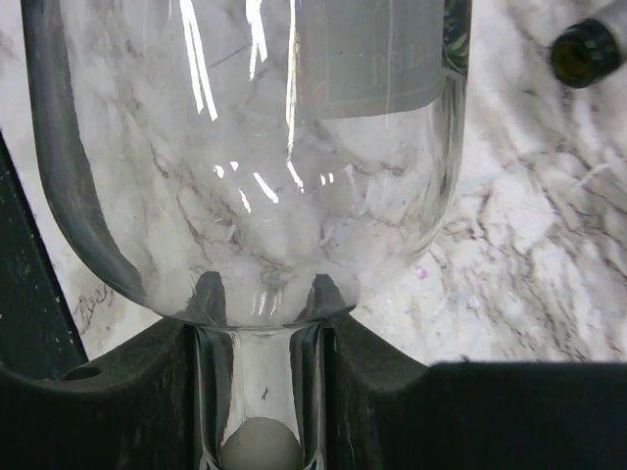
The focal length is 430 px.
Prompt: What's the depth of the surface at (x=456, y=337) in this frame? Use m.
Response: The surface at (x=456, y=337) sits about 0.242 m away.

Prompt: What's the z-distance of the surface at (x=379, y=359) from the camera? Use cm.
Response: Looks like 8.1 cm.

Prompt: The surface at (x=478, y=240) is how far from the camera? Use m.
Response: Depth: 0.243 m.

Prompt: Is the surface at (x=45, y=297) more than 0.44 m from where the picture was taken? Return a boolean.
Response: False

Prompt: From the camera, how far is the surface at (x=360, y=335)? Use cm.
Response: I'd estimate 9.7 cm.

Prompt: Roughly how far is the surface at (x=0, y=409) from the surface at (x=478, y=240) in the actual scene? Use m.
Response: ~0.239 m

